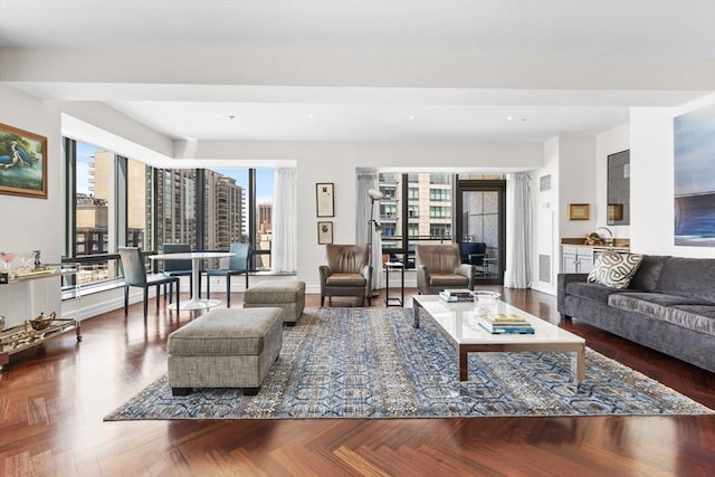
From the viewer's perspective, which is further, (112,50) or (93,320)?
(93,320)

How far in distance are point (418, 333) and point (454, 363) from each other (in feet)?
2.79

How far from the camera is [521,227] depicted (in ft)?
23.1

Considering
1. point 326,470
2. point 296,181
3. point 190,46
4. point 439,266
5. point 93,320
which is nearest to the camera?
point 326,470

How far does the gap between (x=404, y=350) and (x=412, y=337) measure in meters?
0.37

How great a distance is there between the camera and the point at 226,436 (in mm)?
1908

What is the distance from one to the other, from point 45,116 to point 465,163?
5.79 meters

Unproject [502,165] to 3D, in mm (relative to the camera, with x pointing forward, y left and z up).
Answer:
(6652, -2576, 1293)

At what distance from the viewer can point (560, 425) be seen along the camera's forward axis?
2.01 m

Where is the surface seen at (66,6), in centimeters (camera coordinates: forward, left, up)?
(268, 209, 167)

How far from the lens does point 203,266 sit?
6.71 metres

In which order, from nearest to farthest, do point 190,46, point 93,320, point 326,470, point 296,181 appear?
point 326,470, point 190,46, point 93,320, point 296,181

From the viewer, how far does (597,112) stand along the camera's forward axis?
5023mm

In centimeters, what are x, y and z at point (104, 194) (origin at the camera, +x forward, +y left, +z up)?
(550, 373, 64)

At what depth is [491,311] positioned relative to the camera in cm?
313

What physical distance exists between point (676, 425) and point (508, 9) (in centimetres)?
282

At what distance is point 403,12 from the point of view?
9.01 feet

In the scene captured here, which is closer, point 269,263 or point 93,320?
point 93,320

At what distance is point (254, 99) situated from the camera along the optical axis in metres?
3.73

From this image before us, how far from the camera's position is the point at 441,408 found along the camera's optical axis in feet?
7.11

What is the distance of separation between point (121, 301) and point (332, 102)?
4099 mm

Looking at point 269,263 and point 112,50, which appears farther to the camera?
point 269,263

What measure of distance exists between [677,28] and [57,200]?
5.82m
